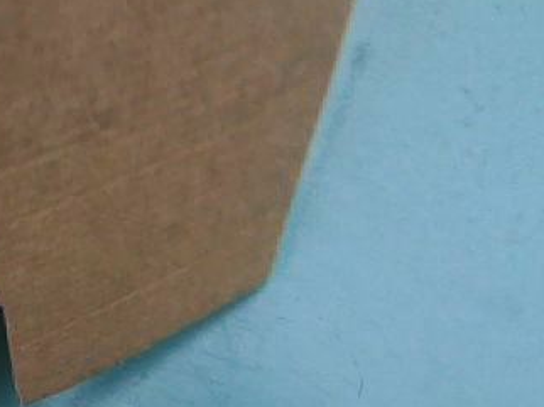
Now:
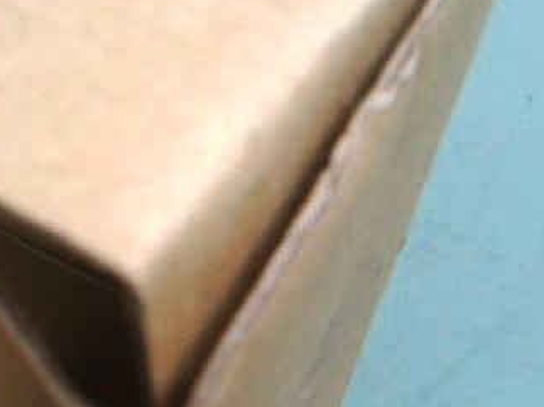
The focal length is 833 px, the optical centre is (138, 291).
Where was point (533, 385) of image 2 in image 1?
out of view
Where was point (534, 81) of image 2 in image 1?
out of view
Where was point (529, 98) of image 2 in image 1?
out of view
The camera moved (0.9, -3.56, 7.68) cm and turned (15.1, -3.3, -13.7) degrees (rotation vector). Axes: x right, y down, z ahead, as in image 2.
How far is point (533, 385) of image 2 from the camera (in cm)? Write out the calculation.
In image 1: out of view, so can't triangulate
Depth by eye ≈ 24.5 cm
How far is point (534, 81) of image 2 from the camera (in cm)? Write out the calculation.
In image 1: out of view, so can't triangulate
Depth by eye ≈ 29.5 cm
